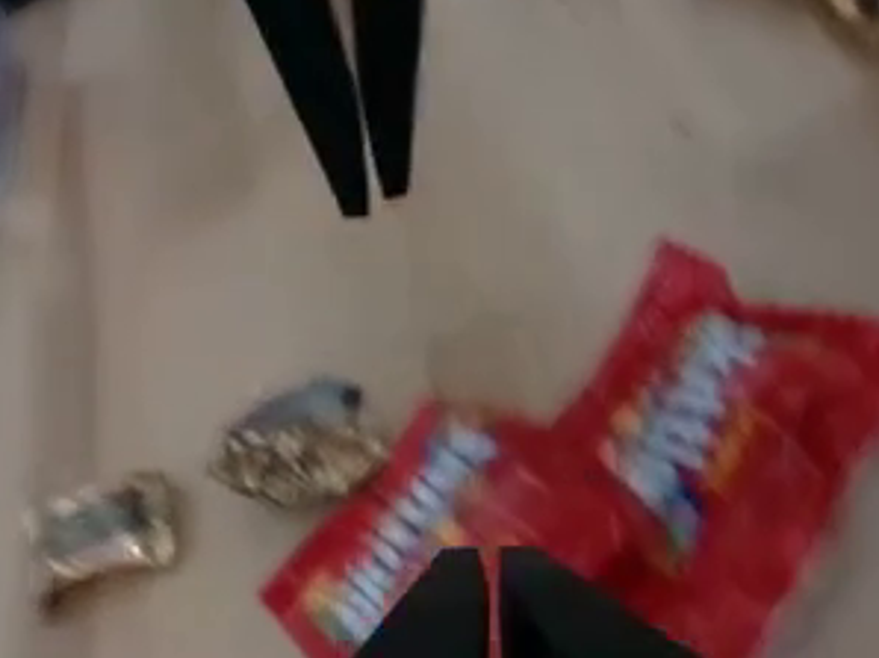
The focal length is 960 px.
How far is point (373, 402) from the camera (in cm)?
26.3
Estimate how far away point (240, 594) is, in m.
0.247
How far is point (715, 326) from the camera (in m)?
0.214
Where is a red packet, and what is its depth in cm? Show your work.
Position in the image: (741, 399)
Endpoints: (597, 376), (831, 514)
Size in pixels = √((831 − 597)² + (514 − 376)²) = 272 px
Actual size ≈ 6.1 cm
Distance from the camera = focal length × actual size ÷ size in pixels = 960 × 6.1 ÷ 272 = 21.5 cm
